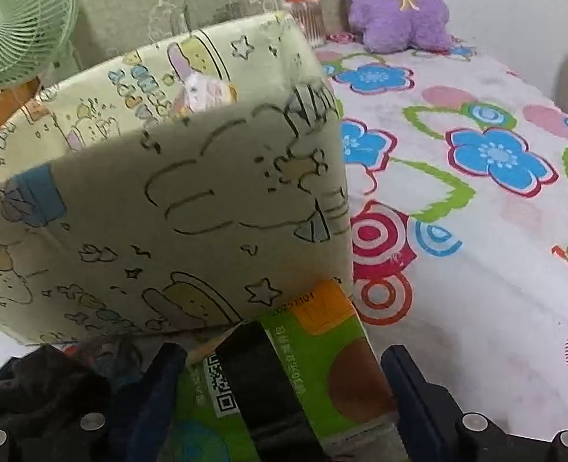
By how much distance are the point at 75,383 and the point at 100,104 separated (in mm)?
187

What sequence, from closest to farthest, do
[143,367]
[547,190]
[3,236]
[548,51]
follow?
[3,236]
[143,367]
[547,190]
[548,51]

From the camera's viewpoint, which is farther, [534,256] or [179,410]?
[534,256]

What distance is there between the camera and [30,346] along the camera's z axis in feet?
0.54

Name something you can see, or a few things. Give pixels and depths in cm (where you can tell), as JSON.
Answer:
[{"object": "floral-print tablecloth", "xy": [517, 269], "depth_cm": 14.2}, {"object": "black band", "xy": [288, 384]}]

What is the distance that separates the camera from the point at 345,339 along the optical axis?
0.11 metres

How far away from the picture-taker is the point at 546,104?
25.7cm

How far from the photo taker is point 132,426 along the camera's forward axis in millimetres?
69

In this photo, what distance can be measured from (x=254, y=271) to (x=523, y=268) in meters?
0.13

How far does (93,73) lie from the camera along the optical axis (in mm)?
199

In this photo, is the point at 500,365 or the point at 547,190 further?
the point at 547,190

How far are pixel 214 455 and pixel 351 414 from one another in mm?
42

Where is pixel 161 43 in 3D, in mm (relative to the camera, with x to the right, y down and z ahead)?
(-77, -121, 195)

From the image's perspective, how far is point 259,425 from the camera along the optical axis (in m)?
0.09

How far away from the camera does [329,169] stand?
96 millimetres

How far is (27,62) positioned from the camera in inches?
12.36

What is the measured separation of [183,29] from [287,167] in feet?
1.76

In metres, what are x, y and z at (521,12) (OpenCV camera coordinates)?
(0.425, -0.408, 0.447)
